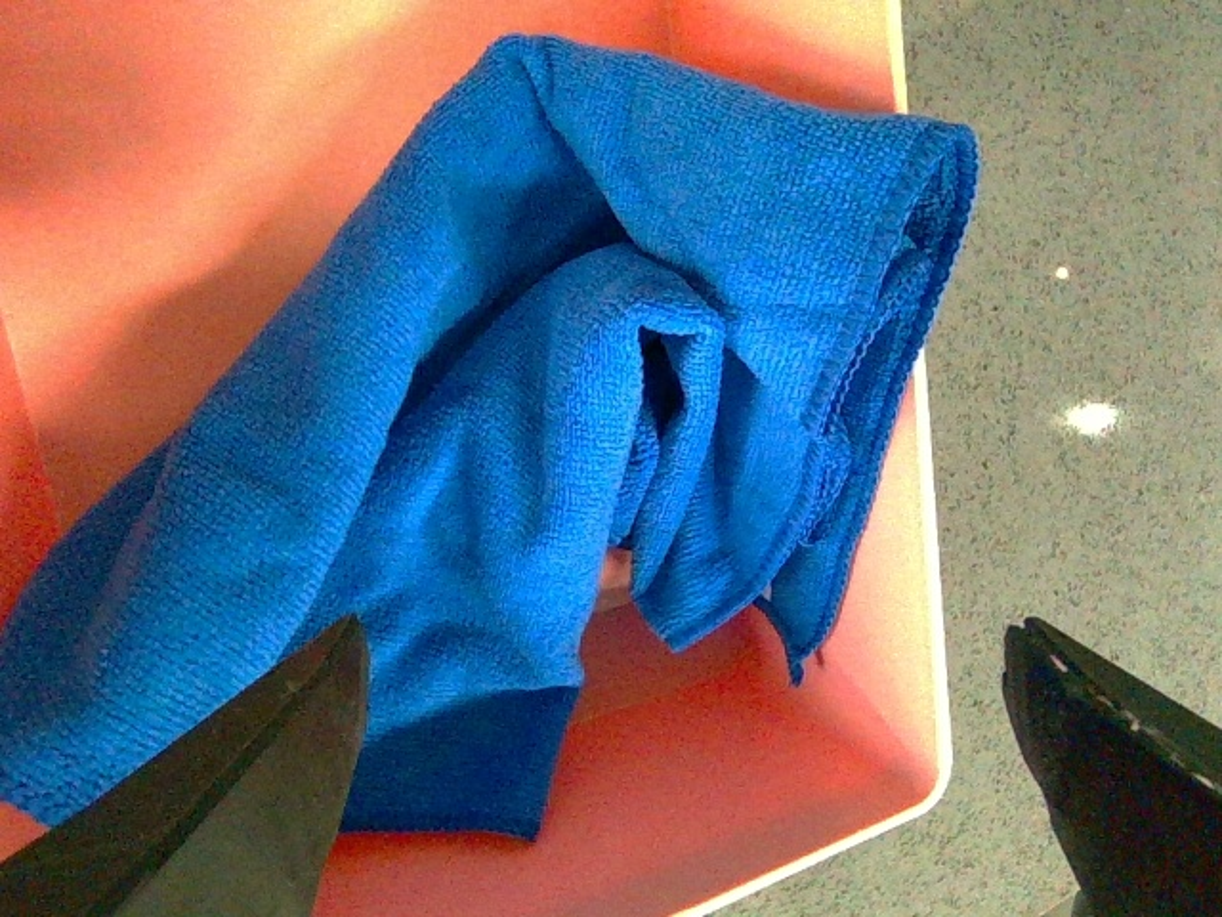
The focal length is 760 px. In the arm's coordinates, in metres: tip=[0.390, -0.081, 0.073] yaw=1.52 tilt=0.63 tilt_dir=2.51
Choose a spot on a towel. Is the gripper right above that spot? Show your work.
Towel: at (556, 461)
Spot straight below the gripper: (488, 547)
Offset right in the image ~ 0.012 m
Offset up in the image ~ 0.023 m
Image right, in the arm's axes = (cos(yaw), sin(yaw)) = (cos(1.52), sin(1.52)) = (0.051, 0.999)
Image up, in the arm's axes = (-sin(yaw), cos(yaw)) = (-0.999, 0.051)
Move = offset right * image right + offset up * image up = 0.012 * (0.051, 0.999) + 0.023 * (-0.999, 0.051) = (-0.022, 0.013) m
New position = tip + move = (0.390, -0.081) + (-0.022, 0.013) = (0.368, -0.068) m
Distance to move = sqrt((-0.022)**2 + 0.013**2) = 0.026 m
Lined up (within 0.02 m)? 0.026 >= 0.02, so no
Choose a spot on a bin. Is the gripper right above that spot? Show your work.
Bin: at (764, 767)
Spot straight below the gripper: (488, 547)
Offset right in the image ~ 0.087 m
Offset up in the image ~ -0.070 m
Image right, in the arm's axes = (cos(yaw), sin(yaw)) = (cos(1.52), sin(1.52)) = (0.051, 0.999)
Image up, in the arm's axes = (-sin(yaw), cos(yaw)) = (-0.999, 0.051)
Move = offset right * image right + offset up * image up = 0.087 * (0.051, 0.999) + (-0.070) * (-0.999, 0.051) = (0.074, 0.083) m
New position = tip + move = (0.390, -0.081) + (0.074, 0.083) = (0.464, 0.002) m
Distance to move = sqrt(0.074**2 + 0.083**2) = 0.111 m
Lined up (within 0.02 m)? 0.111 >= 0.02, so no
